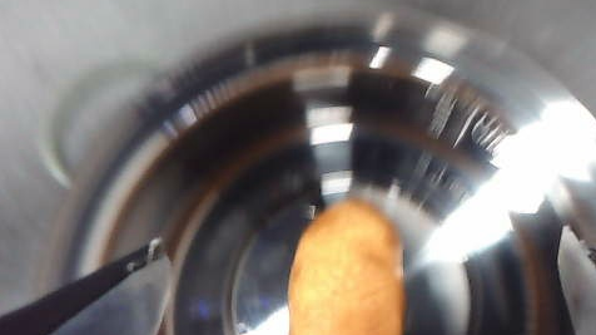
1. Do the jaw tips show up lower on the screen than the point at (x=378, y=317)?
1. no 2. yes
1
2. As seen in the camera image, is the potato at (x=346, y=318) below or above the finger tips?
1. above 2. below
2
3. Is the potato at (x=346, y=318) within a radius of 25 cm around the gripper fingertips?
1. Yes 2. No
1
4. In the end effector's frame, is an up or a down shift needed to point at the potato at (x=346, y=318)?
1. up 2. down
2
